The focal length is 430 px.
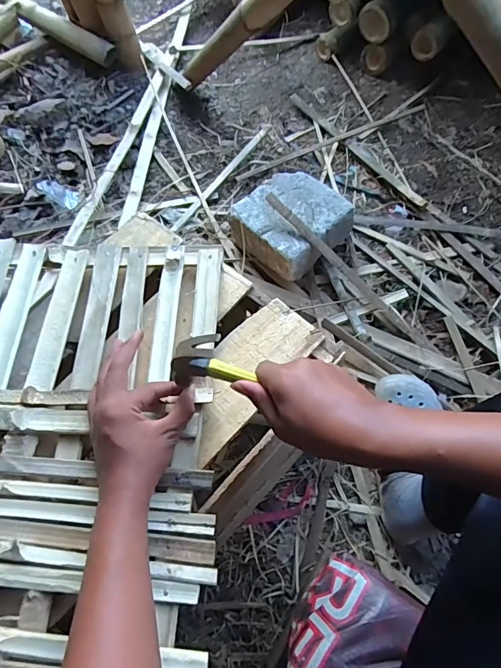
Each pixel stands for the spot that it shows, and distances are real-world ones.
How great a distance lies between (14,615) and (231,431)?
0.888ft

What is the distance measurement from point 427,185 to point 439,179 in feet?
0.111

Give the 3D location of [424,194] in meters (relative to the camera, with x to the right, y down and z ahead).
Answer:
(0.418, -0.334, 1.028)

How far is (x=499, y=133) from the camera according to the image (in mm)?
1048

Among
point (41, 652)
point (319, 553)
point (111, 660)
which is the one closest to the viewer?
point (111, 660)

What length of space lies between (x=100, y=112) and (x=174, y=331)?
913mm

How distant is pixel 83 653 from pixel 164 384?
0.229 meters

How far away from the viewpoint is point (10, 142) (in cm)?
111.1

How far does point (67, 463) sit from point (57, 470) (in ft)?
0.035

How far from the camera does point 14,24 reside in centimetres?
121.7

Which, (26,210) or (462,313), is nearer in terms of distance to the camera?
(462,313)

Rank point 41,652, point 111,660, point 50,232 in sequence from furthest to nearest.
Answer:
point 50,232 > point 41,652 > point 111,660

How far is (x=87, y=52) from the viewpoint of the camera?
1121 mm

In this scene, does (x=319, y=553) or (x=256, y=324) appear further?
(x=319, y=553)

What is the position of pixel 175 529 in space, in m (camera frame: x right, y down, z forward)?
(-0.075, 0.196, 0.430)

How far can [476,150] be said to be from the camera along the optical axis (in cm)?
105.4

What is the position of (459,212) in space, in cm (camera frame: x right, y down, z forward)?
(48.7, -28.2, 99.9)

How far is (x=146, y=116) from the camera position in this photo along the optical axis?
1.108 m

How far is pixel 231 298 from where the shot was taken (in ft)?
1.815

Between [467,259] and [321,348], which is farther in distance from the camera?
[467,259]

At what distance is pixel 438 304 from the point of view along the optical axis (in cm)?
89.2

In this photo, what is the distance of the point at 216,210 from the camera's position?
39.81 inches

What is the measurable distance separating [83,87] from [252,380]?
3.804ft
